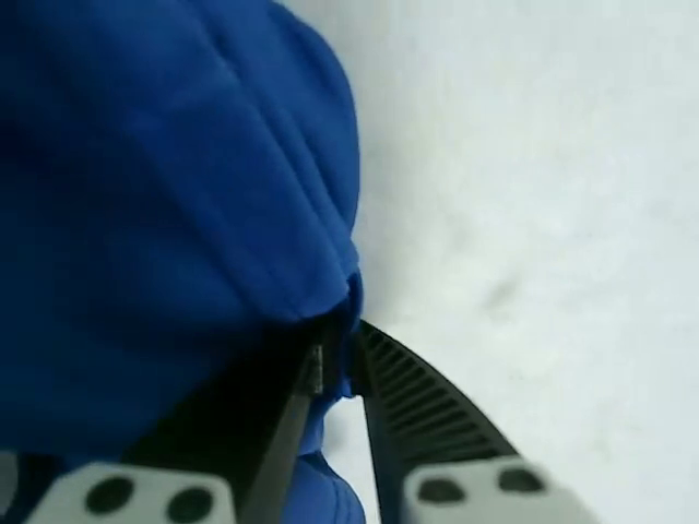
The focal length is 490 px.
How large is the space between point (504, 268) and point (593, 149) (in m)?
0.03

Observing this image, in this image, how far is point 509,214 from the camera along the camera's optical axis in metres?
0.11

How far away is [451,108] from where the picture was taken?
0.10m

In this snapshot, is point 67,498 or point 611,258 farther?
point 611,258

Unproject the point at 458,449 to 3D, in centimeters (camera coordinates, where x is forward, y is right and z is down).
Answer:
(8.7, 1.7, 3.3)

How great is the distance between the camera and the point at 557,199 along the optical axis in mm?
112

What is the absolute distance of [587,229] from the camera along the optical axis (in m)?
0.12

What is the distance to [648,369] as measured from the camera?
13.6cm

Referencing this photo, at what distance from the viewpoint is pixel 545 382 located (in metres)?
0.14

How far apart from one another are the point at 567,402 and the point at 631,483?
0.149ft

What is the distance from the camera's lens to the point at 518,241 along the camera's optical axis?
117 mm

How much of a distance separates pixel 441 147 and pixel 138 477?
8.3cm

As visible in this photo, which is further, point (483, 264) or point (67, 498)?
point (483, 264)

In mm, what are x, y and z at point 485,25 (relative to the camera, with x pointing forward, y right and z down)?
(94, 24, -45)

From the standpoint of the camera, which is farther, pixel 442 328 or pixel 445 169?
pixel 442 328

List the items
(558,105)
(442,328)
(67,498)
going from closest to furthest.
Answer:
(67,498), (558,105), (442,328)

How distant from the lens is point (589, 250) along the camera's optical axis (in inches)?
4.64

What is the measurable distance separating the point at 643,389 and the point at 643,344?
17 millimetres

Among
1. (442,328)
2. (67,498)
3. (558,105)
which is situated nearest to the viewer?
(67,498)

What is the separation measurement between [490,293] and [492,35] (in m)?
0.06

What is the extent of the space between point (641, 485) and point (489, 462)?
113 mm

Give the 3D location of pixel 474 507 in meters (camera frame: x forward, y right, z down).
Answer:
(0.071, 0.017, 0.035)

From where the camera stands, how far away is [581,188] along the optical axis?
110 millimetres
